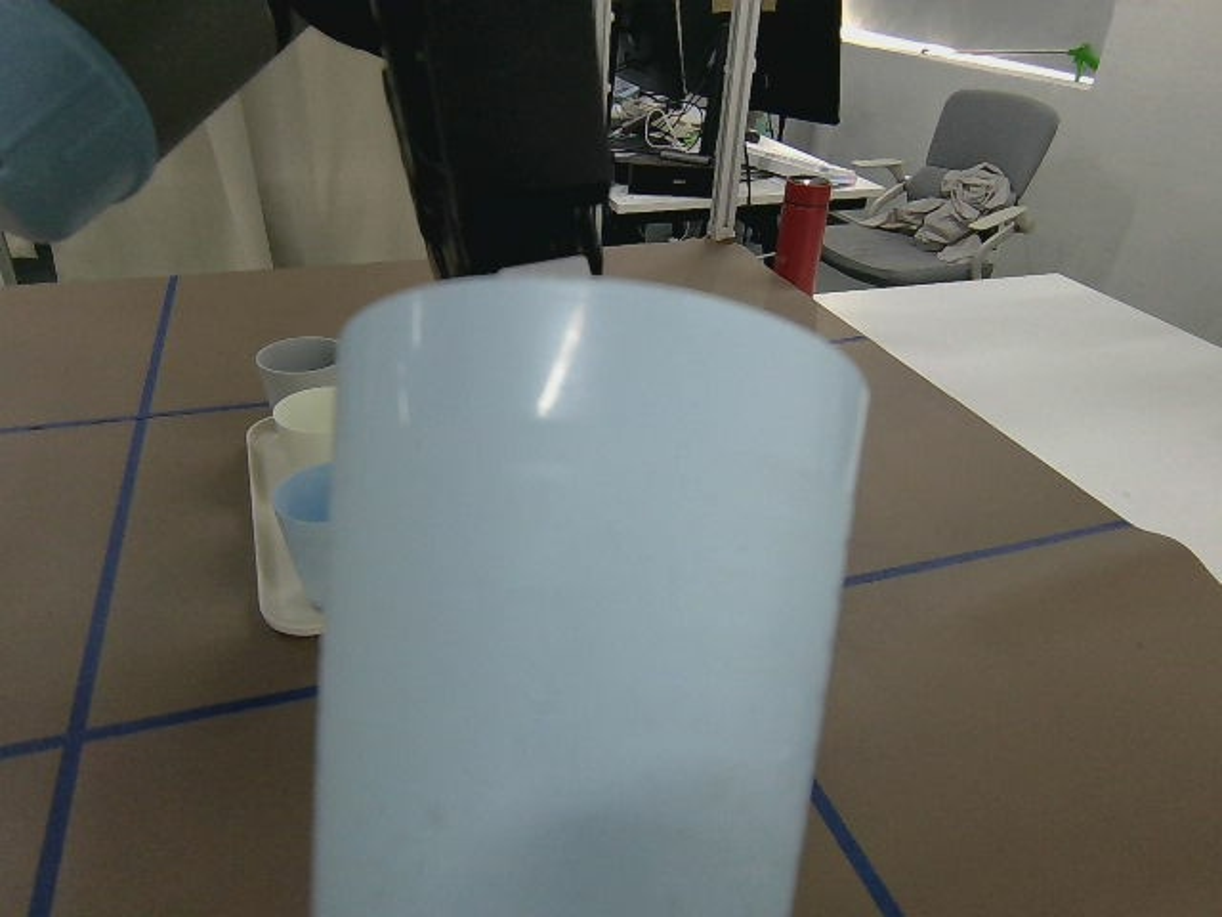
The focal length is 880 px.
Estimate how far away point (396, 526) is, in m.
0.12
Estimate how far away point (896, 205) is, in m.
2.94
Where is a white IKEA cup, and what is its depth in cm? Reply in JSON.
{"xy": [596, 472], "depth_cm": 10.8}
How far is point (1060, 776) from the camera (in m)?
0.52
